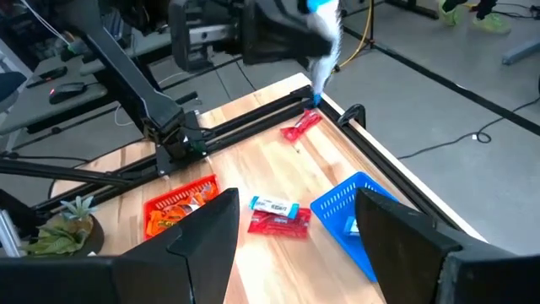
<question>depth of the spot at pixel column 317, row 107
[metres] Number only.</question>
<answer>0.71</answer>
<question>Checking: how far is the spot at pixel column 229, row 91 from my camera right now (metres)? Number only.</question>
<answer>2.50</answer>
<question>Out of the spot at pixel column 109, row 120 and the spot at pixel column 481, row 187, which one is the farther away?</question>
<answer>spot at pixel column 109, row 120</answer>
<question>How far into the scene is the spot at pixel column 243, row 68, counting from the camera (metres)? Number only.</question>
<answer>2.74</answer>
<question>I want to know how far the spot at pixel column 351, row 209 is from the spot at pixel column 481, row 187. [metres] Number only.</question>
<answer>1.27</answer>
<question>Camera distance of the spot at pixel column 351, row 209 (metres)? Number only.</question>
<answer>0.50</answer>
<question>what depth is the spot at pixel column 284, row 182 at
[metres] Number only.</question>
<answer>0.57</answer>
